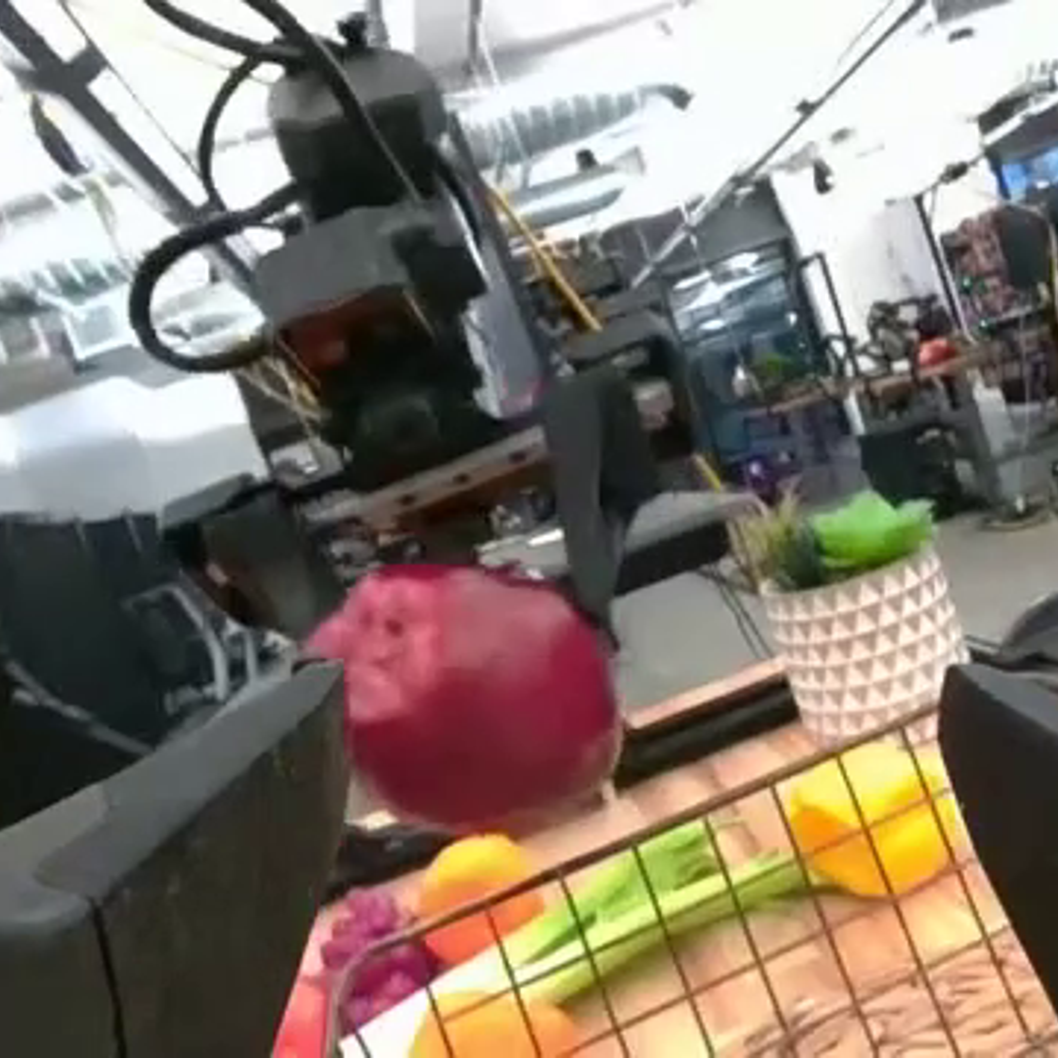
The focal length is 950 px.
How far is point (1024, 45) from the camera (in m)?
5.256
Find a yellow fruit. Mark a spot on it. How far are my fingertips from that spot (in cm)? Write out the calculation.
Where the fingertips would meet: pixel (662, 697), depth: about 10.9 cm
Yellow fruit: pixel (883, 777), depth: about 49.7 cm
Ahead = object depth - fingertip depth = 49.7 - 10.9 = 38.8 cm
Right of the fingertips: about 15.4 cm
Down from the fingertips: about 10.8 cm
Total distance = sqrt(ahead^2 + right^2 + down^2) = sqrt(38.8^2 + 15.4^2 + 10.8^2) = 43.1 cm
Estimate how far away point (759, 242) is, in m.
5.598
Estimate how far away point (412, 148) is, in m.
0.340
